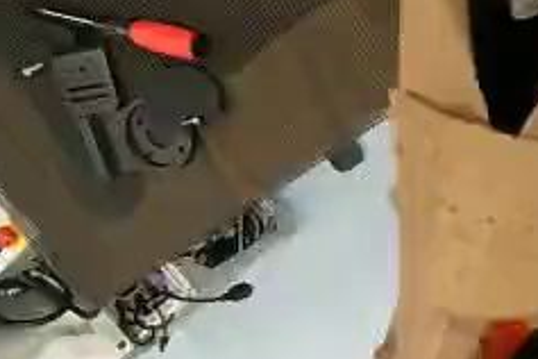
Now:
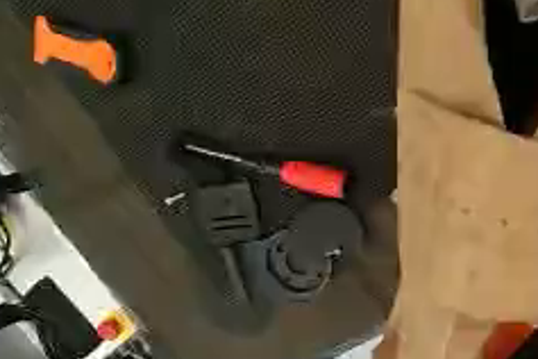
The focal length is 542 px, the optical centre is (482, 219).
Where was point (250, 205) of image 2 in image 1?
[106, 73]
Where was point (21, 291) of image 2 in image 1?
out of view
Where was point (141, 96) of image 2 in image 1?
out of view
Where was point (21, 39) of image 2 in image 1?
out of view
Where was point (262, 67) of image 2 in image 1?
out of view
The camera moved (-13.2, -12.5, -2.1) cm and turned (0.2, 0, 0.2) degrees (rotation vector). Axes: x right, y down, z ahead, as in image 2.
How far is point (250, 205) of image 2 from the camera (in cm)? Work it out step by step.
Same point in image 1: (106, 73)
Lens distortion: small
Corrected for the turn = (106, 73) rotated by (-0.2, 0, -0.2) degrees = (106, 76)
Shift in x = 106 - 250 = -144 px
Pixels from centre = 106 - 482 = -376 px
Depth = (focal length × move right - pixels from centre × move ahead) / shift = (542 × (-13.2) - (-376) × (-2.1)) / (-144) = (-7154.4 - 789.6) / (-144) = -7944 / (-144) = 55.2 cm
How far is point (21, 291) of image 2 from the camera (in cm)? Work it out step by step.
Same point in image 1: out of view, so can't triangulate
Depth by eye ≈ 78.0 cm
